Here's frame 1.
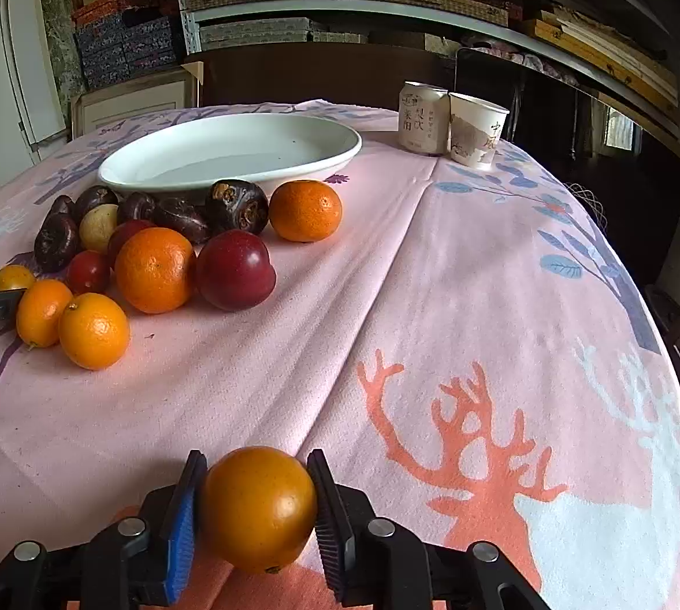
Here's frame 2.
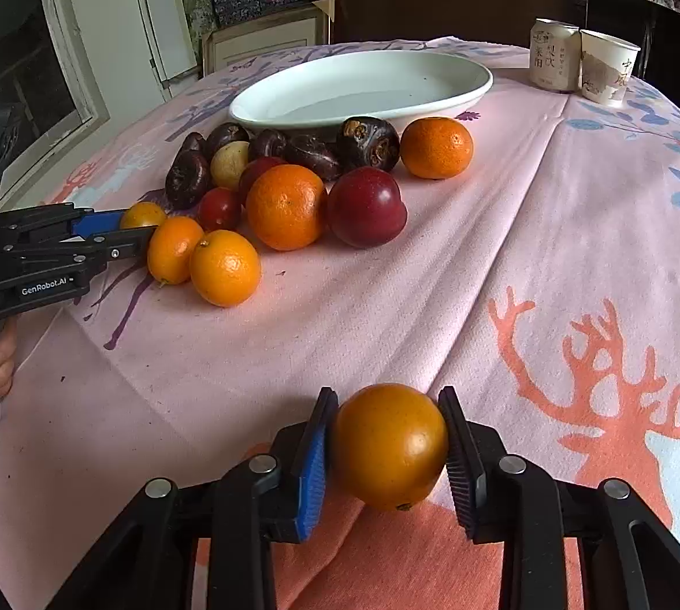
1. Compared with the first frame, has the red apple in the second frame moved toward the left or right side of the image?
right
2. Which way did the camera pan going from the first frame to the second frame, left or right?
left
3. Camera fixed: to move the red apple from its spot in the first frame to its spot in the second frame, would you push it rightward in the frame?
yes
